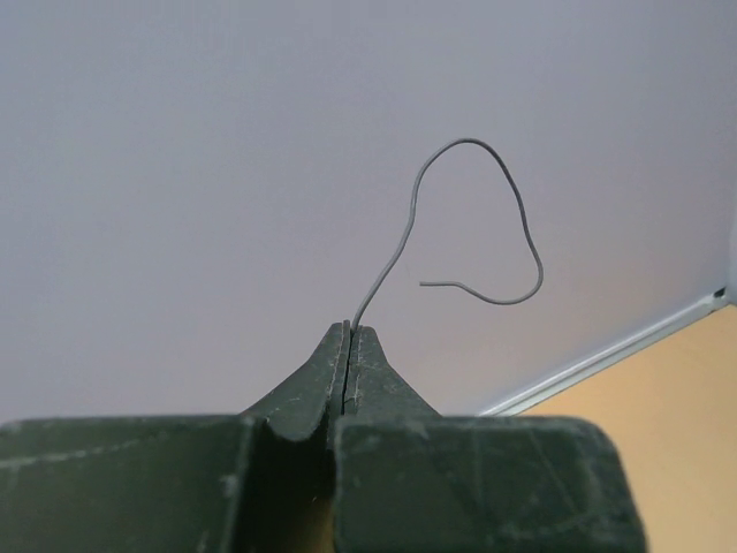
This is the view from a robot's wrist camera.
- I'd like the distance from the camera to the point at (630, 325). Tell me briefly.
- Looks like 30.7 in.
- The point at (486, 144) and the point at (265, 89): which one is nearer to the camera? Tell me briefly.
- Closer: the point at (265, 89)
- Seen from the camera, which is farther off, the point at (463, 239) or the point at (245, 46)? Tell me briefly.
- the point at (463, 239)
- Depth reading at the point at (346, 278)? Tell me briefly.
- That's 22.7 in.
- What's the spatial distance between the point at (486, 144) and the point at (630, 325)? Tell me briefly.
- Just about 18.2 in.
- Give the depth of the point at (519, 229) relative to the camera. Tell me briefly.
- The depth is 24.3 in.
